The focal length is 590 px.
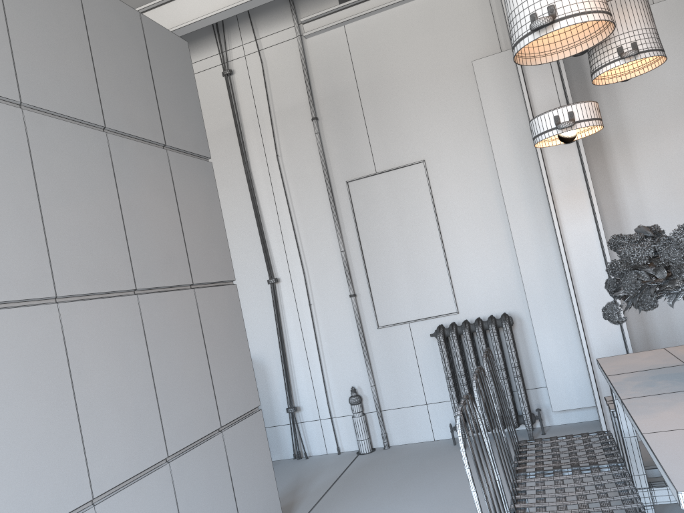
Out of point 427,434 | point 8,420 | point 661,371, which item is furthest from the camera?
point 427,434

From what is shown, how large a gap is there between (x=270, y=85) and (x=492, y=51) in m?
2.00

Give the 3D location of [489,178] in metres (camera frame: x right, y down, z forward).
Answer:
(1.22, -0.64, 4.90)

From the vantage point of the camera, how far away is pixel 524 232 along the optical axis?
4656mm

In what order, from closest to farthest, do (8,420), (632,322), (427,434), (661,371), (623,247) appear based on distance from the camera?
(8,420)
(623,247)
(661,371)
(632,322)
(427,434)

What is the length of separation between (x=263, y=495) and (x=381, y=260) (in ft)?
7.49

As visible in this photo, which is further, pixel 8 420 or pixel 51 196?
pixel 51 196

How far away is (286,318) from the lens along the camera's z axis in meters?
5.47

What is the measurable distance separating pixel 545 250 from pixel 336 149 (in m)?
1.99

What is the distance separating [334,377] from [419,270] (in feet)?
4.06

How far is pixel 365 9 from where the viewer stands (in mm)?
5198

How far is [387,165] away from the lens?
517 centimetres

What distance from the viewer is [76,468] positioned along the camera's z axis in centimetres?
231

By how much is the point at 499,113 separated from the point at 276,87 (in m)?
2.06

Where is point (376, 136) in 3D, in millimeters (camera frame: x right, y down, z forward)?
(302, -1052, 5195)

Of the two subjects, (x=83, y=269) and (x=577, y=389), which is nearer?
(x=83, y=269)

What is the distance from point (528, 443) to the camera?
2937 millimetres

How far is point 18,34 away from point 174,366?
5.50 feet

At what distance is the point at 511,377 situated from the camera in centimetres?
486

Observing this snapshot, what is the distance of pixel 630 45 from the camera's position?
260 cm

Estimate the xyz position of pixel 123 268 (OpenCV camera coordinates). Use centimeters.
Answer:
(-104, 6, 283)

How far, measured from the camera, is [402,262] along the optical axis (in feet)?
16.8

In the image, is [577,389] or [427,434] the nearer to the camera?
[577,389]
